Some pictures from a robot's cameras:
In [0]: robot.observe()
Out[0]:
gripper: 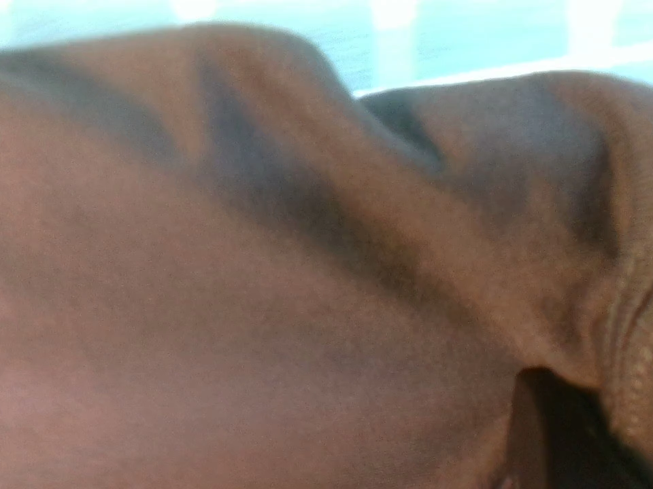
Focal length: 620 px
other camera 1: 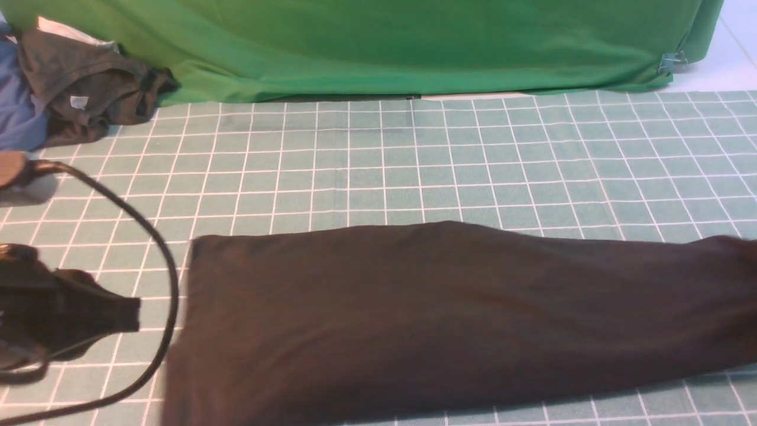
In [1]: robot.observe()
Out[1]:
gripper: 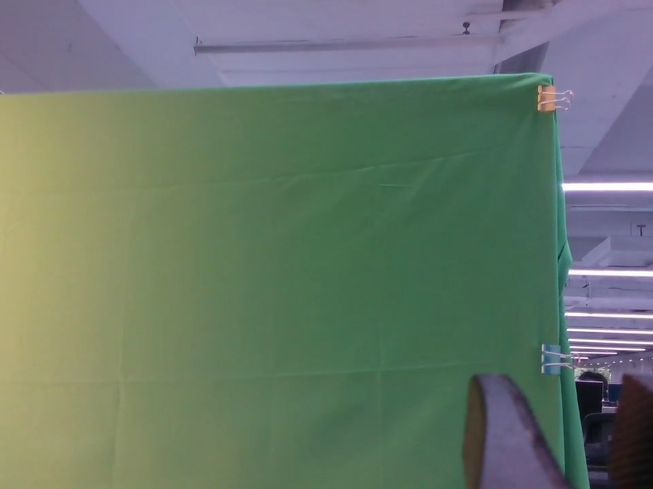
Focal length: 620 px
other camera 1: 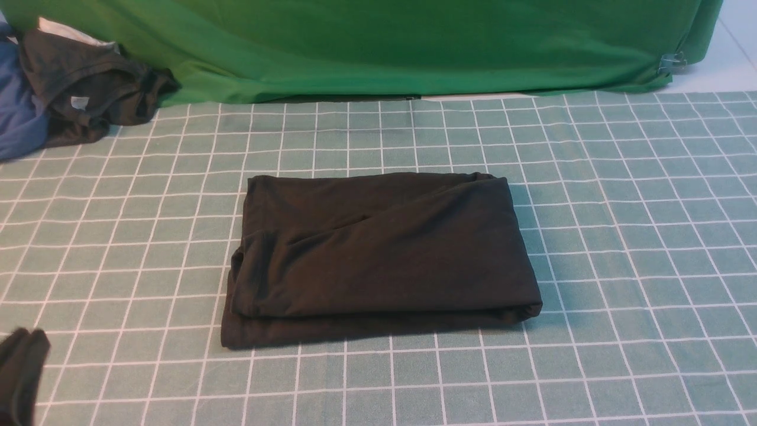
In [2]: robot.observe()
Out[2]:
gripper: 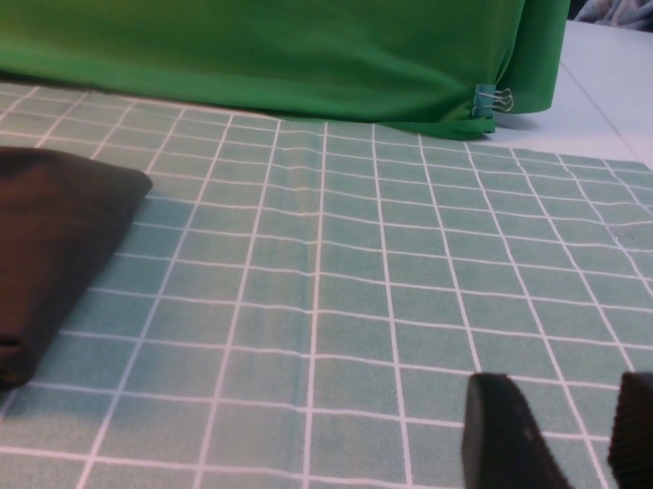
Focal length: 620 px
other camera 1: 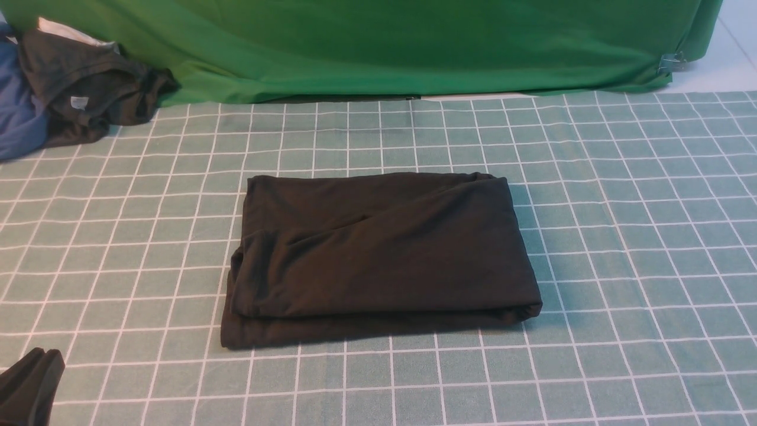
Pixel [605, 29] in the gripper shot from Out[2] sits 115.1 centimeters from the camera.
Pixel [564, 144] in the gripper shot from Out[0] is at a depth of 13.8 centimeters.
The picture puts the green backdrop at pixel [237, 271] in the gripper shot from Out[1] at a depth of 72.4 centimeters.
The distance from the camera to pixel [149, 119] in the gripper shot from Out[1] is 77.8 centimeters.
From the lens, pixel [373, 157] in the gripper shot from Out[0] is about 14.6 centimeters away.
